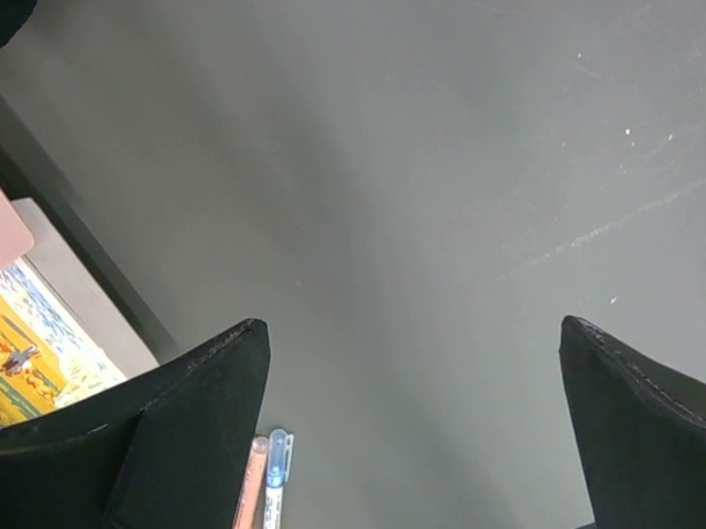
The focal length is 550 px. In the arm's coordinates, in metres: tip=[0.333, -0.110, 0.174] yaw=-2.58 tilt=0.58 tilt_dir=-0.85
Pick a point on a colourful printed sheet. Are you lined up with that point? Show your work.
Colourful printed sheet: pixel (10, 344)
Where the gripper would land: (446, 208)
Offset right in the image ~ -0.237 m
Offset up in the image ~ -0.069 m
Image right, in the arm's axes = (cos(yaw), sin(yaw)) = (cos(-2.58), sin(-2.58)) = (-0.846, -0.533)
Image up, in the arm's axes = (-sin(yaw), cos(yaw)) = (0.533, -0.846)
Move = offset right * image right + offset up * image up = -0.237 * (-0.846, -0.533) + (-0.069) * (0.533, -0.846) = (0.164, 0.185) m
Target = tip + move = (0.333, -0.110) + (0.164, 0.185) = (0.497, 0.075) m
Distance to move = sqrt(0.164**2 + 0.185**2) = 0.247 m
Lined up (within 0.02 m)? 0.247 >= 0.02, so no
